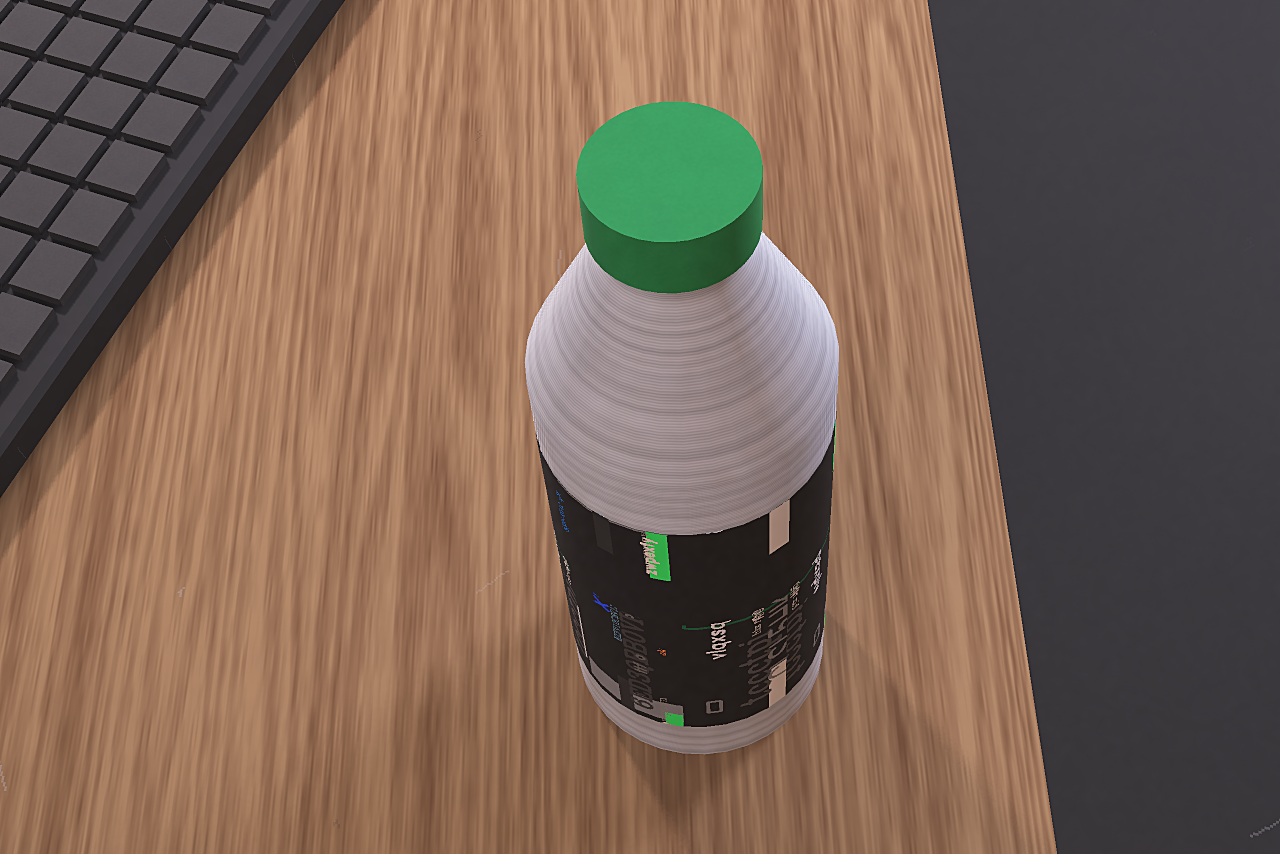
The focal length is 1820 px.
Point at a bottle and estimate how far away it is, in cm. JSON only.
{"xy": [687, 436], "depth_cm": 31.3}
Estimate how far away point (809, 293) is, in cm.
32.9
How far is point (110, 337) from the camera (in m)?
0.488
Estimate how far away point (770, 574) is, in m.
0.354
